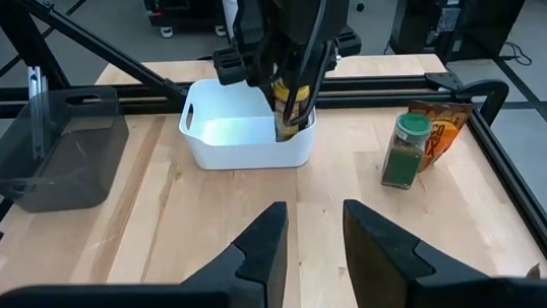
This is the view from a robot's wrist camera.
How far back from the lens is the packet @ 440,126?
43.9 cm
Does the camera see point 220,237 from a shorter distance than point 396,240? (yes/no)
No
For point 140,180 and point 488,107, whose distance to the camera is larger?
Point 488,107
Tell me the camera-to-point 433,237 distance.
41.8 cm
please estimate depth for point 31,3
48.3 cm
